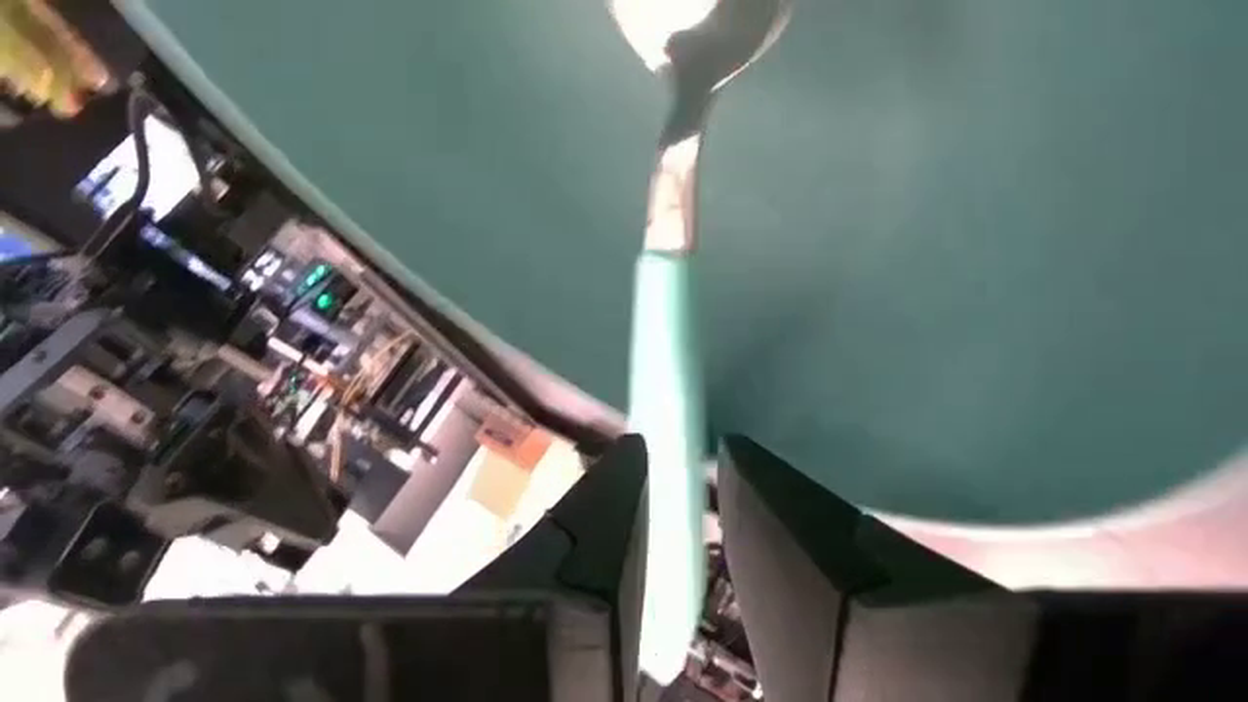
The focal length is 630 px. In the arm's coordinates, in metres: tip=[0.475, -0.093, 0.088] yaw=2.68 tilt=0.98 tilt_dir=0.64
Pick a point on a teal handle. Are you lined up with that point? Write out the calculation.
Teal handle: at (665, 373)
Going straight down, the gripper lands at: (815, 270)
Gap right in the image ≈ -0.013 m
Gap up in the image ≈ 0.001 m
Image right, in the arm's axes = (cos(yaw), sin(yaw)) = (cos(2.68), sin(2.68)) = (-0.895, 0.445)
Image up, in the arm's axes = (-sin(yaw), cos(yaw)) = (-0.445, -0.895)
Move = gap right × image right + gap up × image up = -0.013 × (-0.895, 0.445) + 0.001 × (-0.445, -0.895) = (0.011, -0.007) m
Goal = tip + move = (0.475, -0.093) + (0.011, -0.007) = (0.486, -0.100) m
Length of the move = √(0.011² + (-0.007)²) = 0.013 m
Lined up (within 0.02 m)? 0.013 < 0.02, so yes
